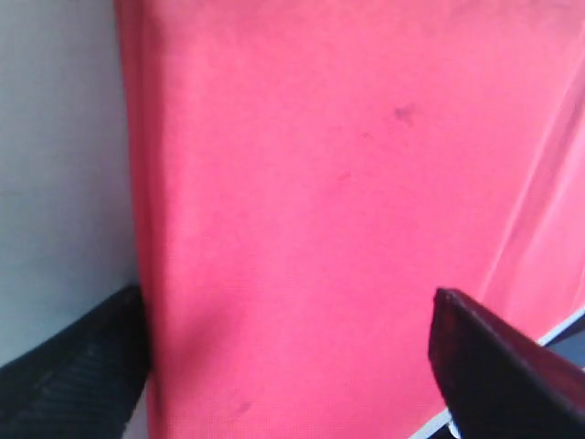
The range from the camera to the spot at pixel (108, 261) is 11cm.
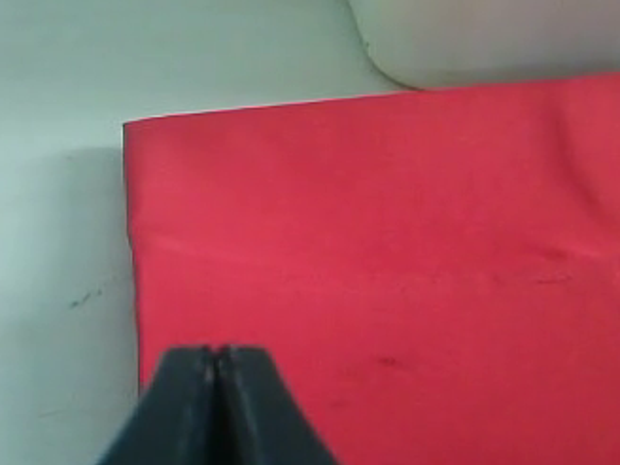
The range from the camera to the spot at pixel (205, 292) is 35cm.
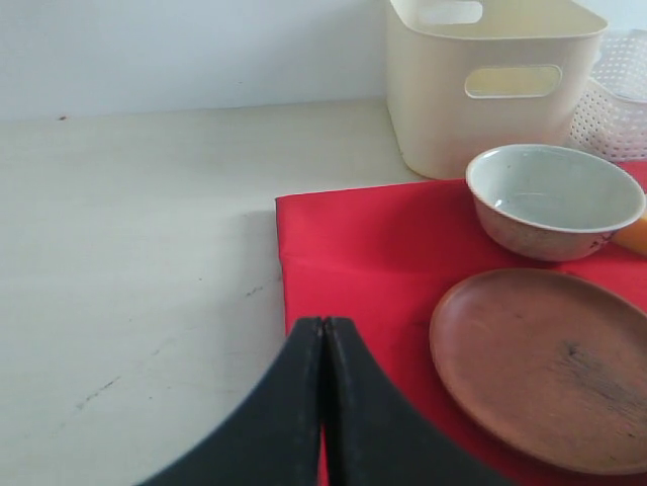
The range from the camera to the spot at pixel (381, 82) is 67cm.
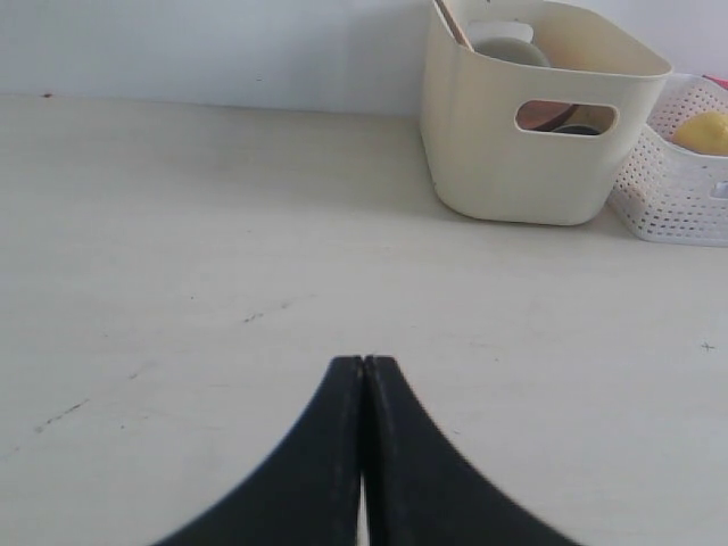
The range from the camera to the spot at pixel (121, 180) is 50cm.
